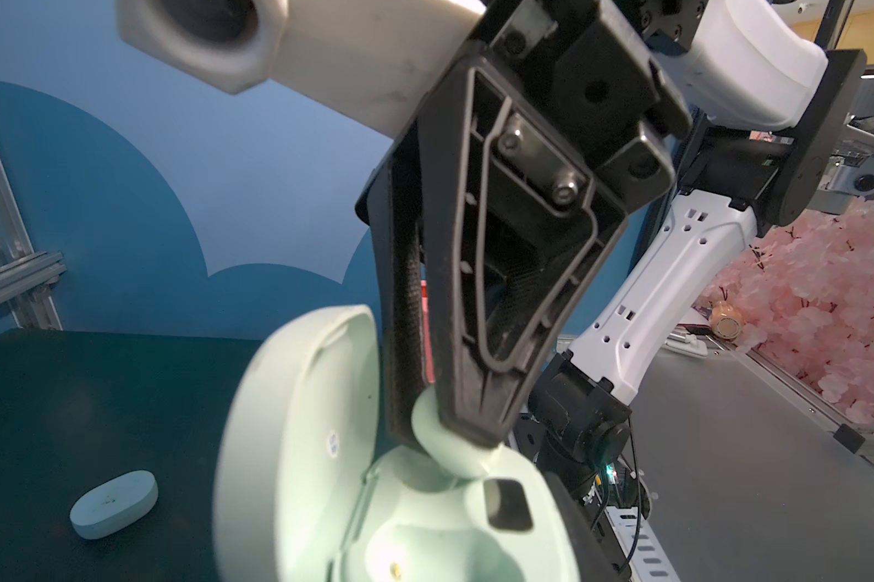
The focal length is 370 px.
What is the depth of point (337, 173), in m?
0.521
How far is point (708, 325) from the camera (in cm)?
81.4
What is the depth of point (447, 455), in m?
0.073
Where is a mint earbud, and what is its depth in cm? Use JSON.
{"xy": [455, 456], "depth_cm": 7.3}
